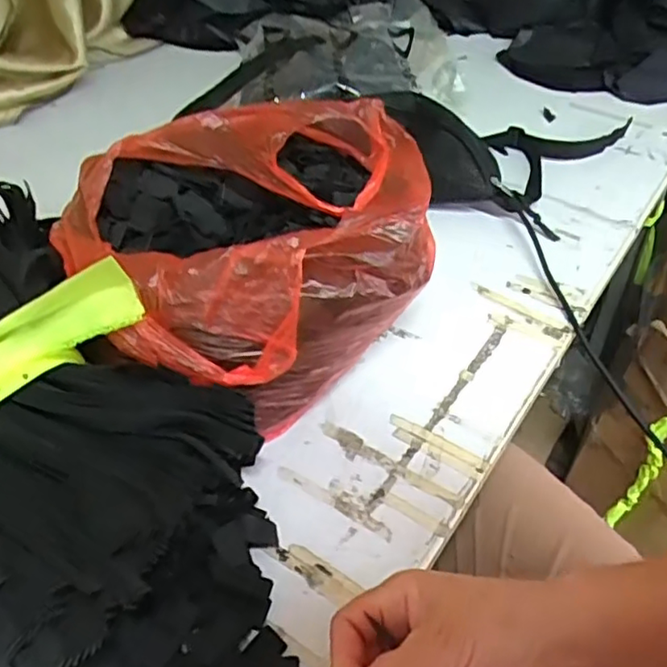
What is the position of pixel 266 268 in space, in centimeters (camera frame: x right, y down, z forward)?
(-4.3, -4.1, 40.1)

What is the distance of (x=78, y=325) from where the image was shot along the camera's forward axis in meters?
0.409

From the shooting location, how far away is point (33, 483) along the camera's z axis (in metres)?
0.373

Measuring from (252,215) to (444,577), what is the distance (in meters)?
0.327

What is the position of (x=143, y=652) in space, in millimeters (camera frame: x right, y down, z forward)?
(-116, 196, 386)

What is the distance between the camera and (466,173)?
632 millimetres

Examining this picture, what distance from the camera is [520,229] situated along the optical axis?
25.03 inches

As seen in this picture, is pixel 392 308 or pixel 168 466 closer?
pixel 168 466

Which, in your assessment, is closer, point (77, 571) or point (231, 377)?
point (77, 571)

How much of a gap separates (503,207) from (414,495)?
32.9cm

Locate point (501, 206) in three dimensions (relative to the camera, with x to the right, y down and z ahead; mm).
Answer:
(173, -130, 640)

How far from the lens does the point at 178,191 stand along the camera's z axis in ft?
1.703

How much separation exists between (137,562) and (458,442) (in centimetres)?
24.6

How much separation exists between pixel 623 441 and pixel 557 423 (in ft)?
0.774

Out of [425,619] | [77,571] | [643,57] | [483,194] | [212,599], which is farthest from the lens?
[643,57]

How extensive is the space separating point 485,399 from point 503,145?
0.356 meters

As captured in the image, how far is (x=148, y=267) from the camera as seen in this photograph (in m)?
0.428

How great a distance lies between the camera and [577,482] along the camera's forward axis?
3.259 feet

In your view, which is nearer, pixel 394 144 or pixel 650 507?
pixel 394 144

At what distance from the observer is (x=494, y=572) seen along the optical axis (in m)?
0.504

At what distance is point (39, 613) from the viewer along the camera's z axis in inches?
13.36

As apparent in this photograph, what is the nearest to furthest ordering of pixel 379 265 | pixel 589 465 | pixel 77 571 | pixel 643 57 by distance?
pixel 77 571, pixel 379 265, pixel 643 57, pixel 589 465

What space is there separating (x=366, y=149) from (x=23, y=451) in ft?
1.163
